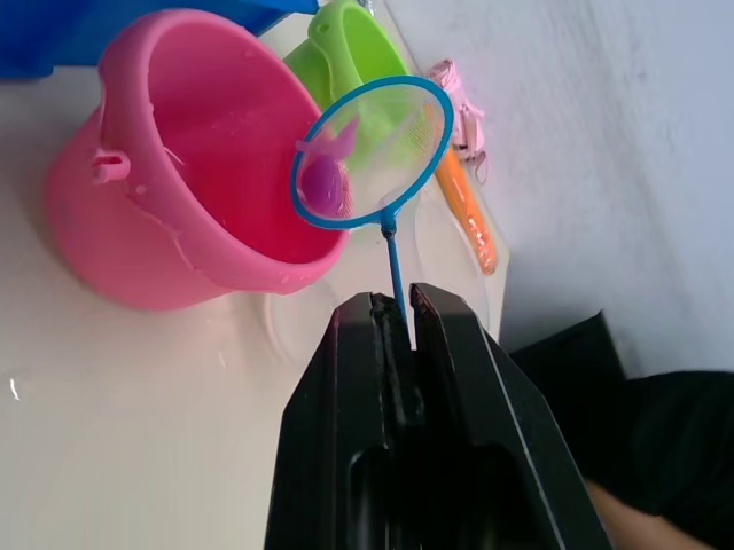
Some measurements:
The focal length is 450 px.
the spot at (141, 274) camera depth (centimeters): 19
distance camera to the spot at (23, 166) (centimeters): 18
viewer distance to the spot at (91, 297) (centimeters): 19
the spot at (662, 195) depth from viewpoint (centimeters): 75
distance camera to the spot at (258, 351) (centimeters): 27
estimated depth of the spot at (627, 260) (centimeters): 84
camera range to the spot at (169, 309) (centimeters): 22
